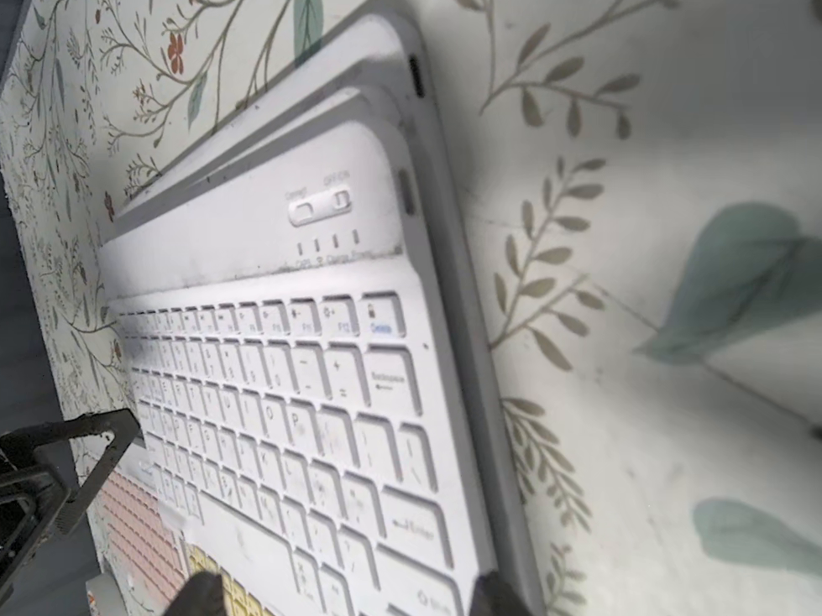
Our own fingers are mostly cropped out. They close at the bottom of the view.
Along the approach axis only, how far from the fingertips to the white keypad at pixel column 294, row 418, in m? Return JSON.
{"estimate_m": 0.077}
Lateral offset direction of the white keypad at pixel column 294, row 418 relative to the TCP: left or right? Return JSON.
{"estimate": "left"}
